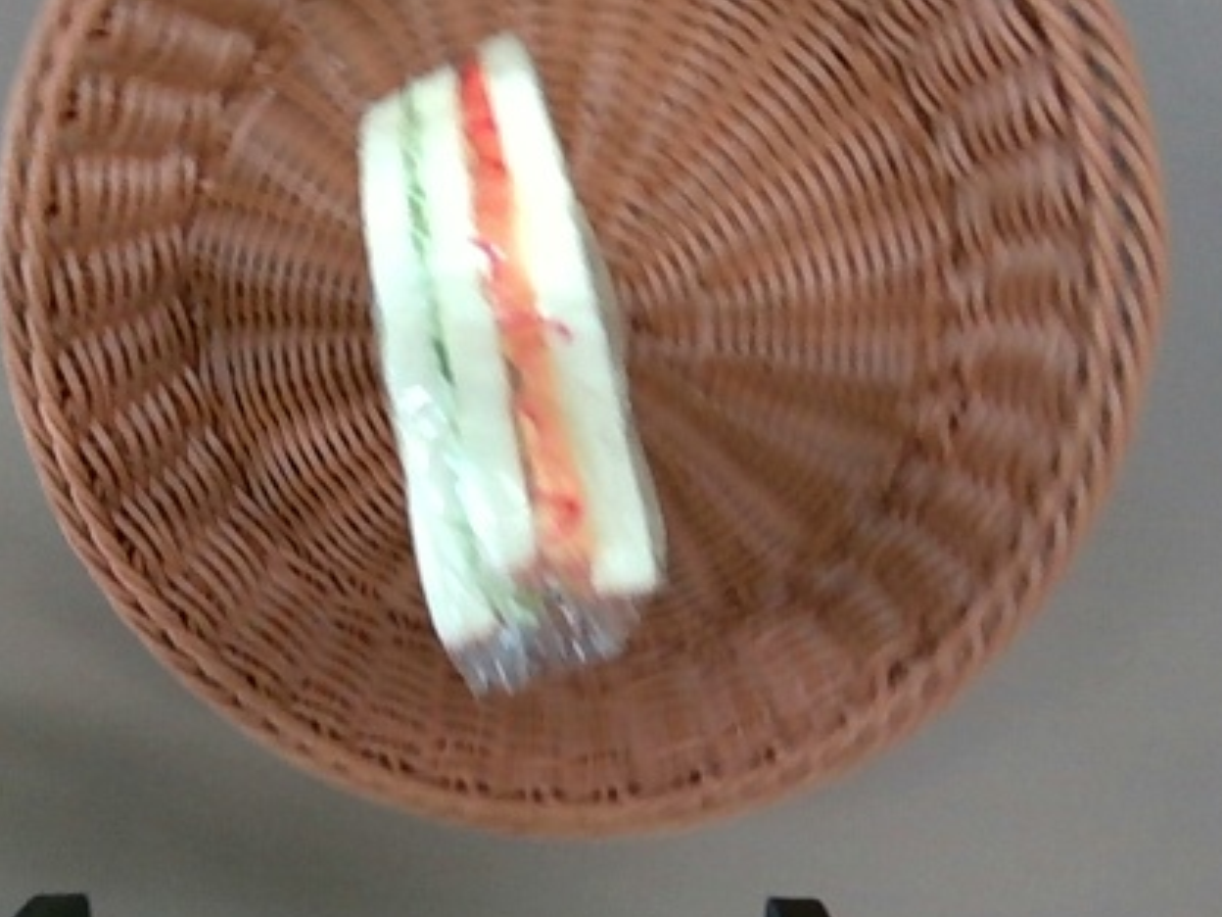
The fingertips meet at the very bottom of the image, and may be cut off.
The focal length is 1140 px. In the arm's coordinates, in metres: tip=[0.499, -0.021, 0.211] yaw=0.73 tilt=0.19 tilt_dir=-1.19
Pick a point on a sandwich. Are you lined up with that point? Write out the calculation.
Sandwich: at (509, 374)
Where the gripper would land: (489, 659)
Offset right in the picture: about 0.003 m
Offset up in the picture: about 0.056 m
Picture right, in the arm's axes = (cos(yaw), sin(yaw)) = (cos(0.73), sin(0.73)) = (0.745, 0.667)
Picture up, in the arm's axes = (-sin(yaw), cos(yaw)) = (-0.667, 0.745)
Move = offset right * picture right + offset up * picture up = 0.003 * (0.745, 0.667) + 0.056 * (-0.667, 0.745) = (-0.035, 0.044) m
Goal = tip + move = (0.499, -0.021) + (-0.035, 0.044) = (0.464, 0.023) m
Length of the move = sqrt((-0.035)^2 + 0.044^2) = 0.056 m
Lined up (within 0.02 m)? 0.056 >= 0.02, so no
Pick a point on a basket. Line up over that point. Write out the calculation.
Basket: at (985, 418)
Where the gripper would land: (489, 659)
Offset right in the picture: about 0.129 m
Offset up in the picture: about 0.032 m
Picture right, in the arm's axes = (cos(yaw), sin(yaw)) = (cos(0.73), sin(0.73)) = (0.745, 0.667)
Picture up, in the arm's axes = (-sin(yaw), cos(yaw)) = (-0.667, 0.745)
Move = offset right * picture right + offset up * picture up = 0.129 * (0.745, 0.667) + 0.032 * (-0.667, 0.745) = (0.075, 0.110) m
Goal = tip + move = (0.499, -0.021) + (0.075, 0.110) = (0.574, 0.089) m
Length of the move = sqrt(0.075^2 + 0.110^2) = 0.133 m
Lined up before the move (within 0.02 m)? 0.133 >= 0.02, so no
